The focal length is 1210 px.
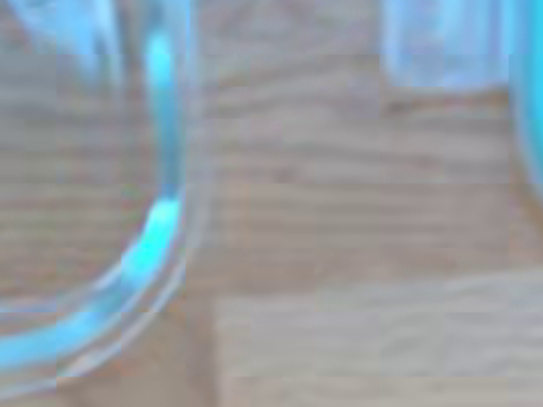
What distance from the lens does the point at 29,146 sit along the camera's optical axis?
10.47 inches

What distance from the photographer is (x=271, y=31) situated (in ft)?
0.875

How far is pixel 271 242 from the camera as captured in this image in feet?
0.842

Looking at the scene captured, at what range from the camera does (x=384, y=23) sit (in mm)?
265

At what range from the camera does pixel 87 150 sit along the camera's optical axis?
0.868 feet

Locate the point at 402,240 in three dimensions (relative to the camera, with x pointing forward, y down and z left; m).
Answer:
(0.254, 0.008, -0.027)

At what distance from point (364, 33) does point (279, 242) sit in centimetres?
4.9

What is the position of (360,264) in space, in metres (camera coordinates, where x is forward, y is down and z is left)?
(0.254, 0.013, -0.019)

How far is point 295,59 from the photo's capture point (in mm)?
265

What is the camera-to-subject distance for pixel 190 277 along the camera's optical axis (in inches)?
10.10

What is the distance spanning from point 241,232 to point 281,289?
0.015 meters

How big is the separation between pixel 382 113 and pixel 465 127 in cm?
1.7

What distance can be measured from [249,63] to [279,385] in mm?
70

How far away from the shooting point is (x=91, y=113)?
266mm

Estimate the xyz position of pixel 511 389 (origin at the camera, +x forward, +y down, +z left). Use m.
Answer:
(0.245, 0.038, -0.048)

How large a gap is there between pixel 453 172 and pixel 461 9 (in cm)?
3.5

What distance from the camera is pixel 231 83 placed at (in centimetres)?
26.5
